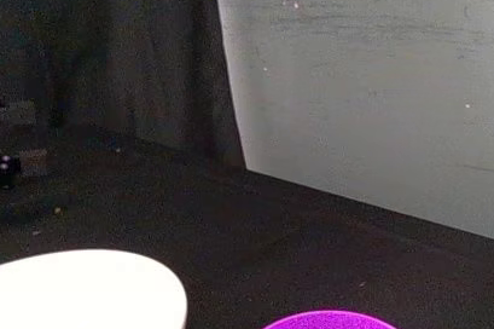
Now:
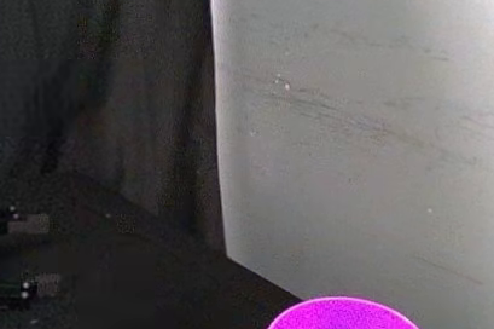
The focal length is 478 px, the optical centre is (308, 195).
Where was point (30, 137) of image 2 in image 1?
[34, 91]
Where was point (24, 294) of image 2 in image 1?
[4, 166]
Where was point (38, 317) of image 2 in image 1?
[40, 228]
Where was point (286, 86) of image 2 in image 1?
[295, 5]
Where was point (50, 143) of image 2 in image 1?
[55, 96]
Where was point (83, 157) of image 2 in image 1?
[92, 111]
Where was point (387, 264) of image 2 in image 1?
[426, 180]
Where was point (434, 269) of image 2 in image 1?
[480, 174]
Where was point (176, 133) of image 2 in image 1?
[185, 76]
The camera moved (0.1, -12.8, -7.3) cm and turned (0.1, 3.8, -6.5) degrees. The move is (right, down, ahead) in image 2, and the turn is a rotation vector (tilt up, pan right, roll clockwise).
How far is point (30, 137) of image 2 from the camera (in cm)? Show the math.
Match in image 1: (34, 91)
Lens distortion: small
With the camera's turn undone = (34, 91) rotated by (-0.1, -3.8, 6.5) degrees = (5, 54)
Disparity in y = 54 - 137 = -83 px
Pixels from centre = 54 - 195 = -141 px
Depth = (focal length * move down - pixels from centre * move ahead) / disparity = (478 * (-12.8) - (-141) * (-7.3)) / (-83) = (-6118.4 - 1029.3) / (-83) = -7147.7 / (-83) = 86.1 cm
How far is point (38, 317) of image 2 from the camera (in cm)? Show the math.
Match in image 1: (40, 228)
Lens distortion: small
With the camera's turn undone = (40, 228) rotated by (-0.1, -3.8, 6.5) degrees = (-5, 197)
Disparity in y = 197 - 317 = -120 px
Pixels from centre = 197 - 195 = 2 px
Depth = (focal length * move down - pixels from centre * move ahead) / disparity = (478 * (-12.8) - 2 * (-7.3)) / (-120) = (-6118.4 - (-14.6)) / (-120) = -6103.8 / (-120) = 50.9 cm
